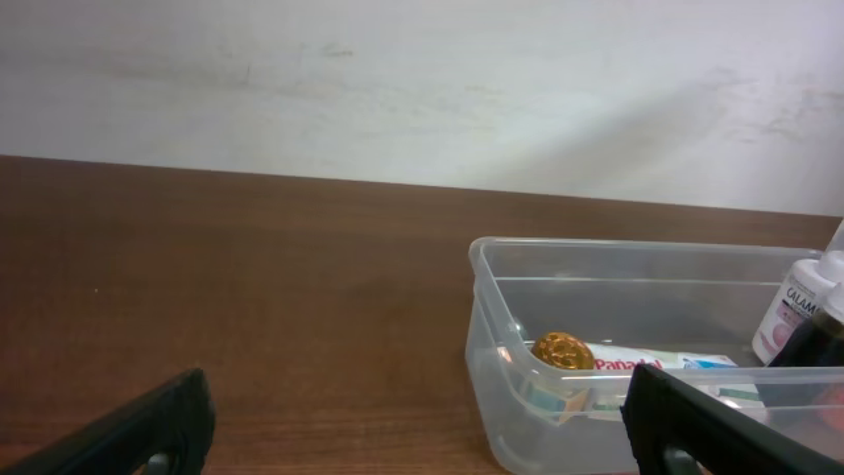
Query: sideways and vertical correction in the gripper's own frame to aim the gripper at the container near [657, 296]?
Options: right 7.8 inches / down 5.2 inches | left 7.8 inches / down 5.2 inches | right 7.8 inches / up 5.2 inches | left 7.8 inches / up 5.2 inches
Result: right 7.8 inches / down 5.2 inches
